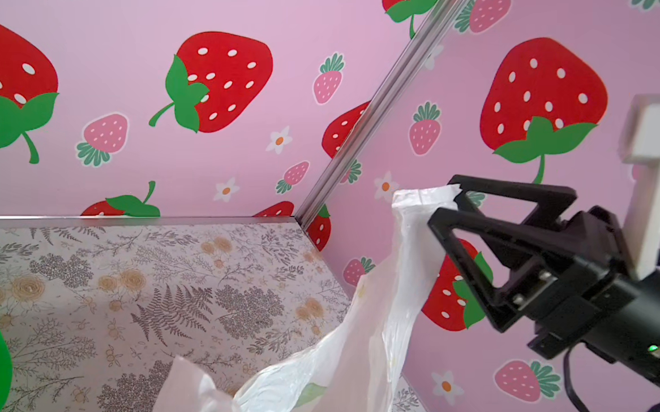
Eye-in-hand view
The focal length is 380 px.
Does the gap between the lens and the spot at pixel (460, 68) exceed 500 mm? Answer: Yes.
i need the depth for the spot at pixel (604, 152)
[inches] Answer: Roughly 26.1 in.
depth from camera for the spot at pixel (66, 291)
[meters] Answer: Roughly 0.468 m.
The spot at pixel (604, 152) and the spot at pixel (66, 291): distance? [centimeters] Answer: Roughly 80.6 cm.
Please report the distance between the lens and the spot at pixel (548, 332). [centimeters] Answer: Roughly 25.2 cm.
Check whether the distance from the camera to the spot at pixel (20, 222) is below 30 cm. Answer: No.
